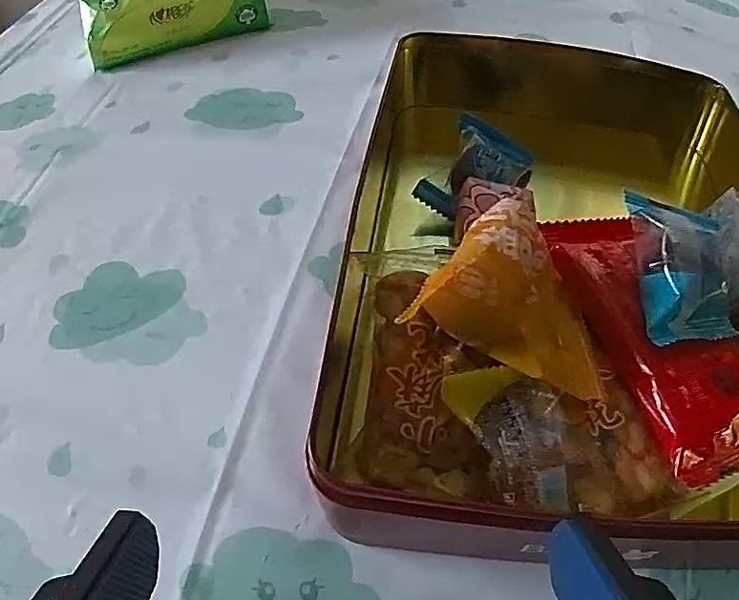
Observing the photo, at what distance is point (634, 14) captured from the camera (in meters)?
0.41

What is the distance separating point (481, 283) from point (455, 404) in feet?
0.13

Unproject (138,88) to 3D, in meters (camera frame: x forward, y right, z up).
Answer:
(0.359, -0.153, 0.147)

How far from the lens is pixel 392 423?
182 millimetres

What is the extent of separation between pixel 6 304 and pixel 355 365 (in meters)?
0.19

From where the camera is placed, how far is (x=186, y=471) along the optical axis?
0.20 meters

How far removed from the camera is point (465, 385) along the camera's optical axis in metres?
0.18

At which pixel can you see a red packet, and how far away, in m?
(673, 363), 0.174 m

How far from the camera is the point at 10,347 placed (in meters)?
0.24

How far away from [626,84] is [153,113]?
0.903ft

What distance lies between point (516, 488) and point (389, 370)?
0.05m

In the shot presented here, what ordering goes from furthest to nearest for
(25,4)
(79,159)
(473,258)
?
(25,4) > (79,159) > (473,258)

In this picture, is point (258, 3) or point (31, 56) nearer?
point (258, 3)

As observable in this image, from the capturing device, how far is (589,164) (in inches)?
11.38

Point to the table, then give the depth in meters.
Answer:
(24, 249), 0.275 meters

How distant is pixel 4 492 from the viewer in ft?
0.64

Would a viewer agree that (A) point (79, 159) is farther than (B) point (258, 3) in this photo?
No

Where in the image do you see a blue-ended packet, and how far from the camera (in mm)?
[683,278], 175 mm

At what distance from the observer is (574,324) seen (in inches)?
7.26

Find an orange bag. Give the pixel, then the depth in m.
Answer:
(501, 297), 0.162 m

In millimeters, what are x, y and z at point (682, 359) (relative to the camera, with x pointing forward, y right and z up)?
(175, 104, -17)
